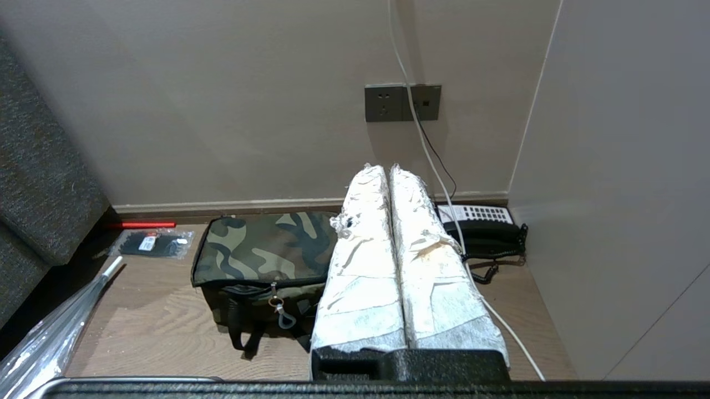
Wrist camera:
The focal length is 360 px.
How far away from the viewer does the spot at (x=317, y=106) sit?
approximately 0.853 metres
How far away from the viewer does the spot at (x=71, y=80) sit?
approximately 0.809 metres
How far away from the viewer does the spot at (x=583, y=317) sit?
approximately 0.682 metres
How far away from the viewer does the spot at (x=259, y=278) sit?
approximately 0.718 metres
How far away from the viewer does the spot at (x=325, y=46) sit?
approximately 0.761 metres
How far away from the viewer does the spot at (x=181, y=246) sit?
approximately 1.025 metres
